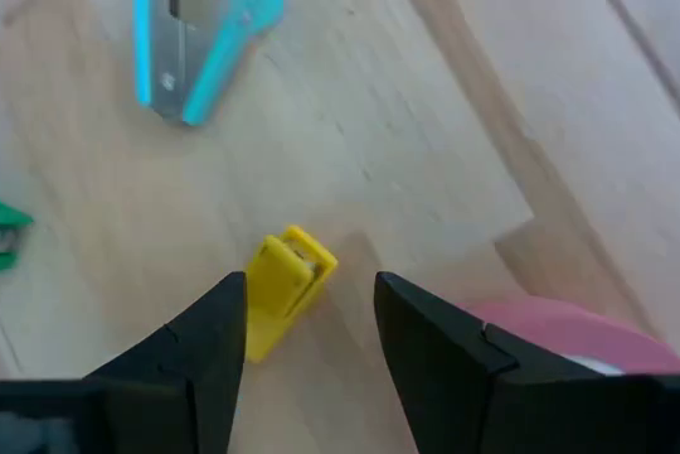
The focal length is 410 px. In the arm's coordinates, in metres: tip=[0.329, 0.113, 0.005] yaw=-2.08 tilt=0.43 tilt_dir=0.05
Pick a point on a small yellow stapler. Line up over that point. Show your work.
Small yellow stapler: pixel (292, 265)
Going straight down, the gripper lands at: (325, 290)
Offset right in the image ≈ -0.008 m
Offset up in the image ≈ 0.007 m
Image right, in the arm's axes = (cos(yaw), sin(yaw)) = (cos(-2.08), sin(-2.08)) = (-0.487, -0.873)
Image up, in the arm's axes = (-sin(yaw), cos(yaw)) = (0.873, -0.487)
Move = offset right × image right + offset up × image up = -0.008 × (-0.487, -0.873) + 0.007 × (0.873, -0.487) = (0.010, 0.004) m
Target = tip + move = (0.329, 0.113) + (0.010, 0.004) = (0.339, 0.117) m
Distance to move = √(0.010² + 0.004²) = 0.011 m
Lined up already (within 0.02 m)? 0.011 < 0.02, so yes
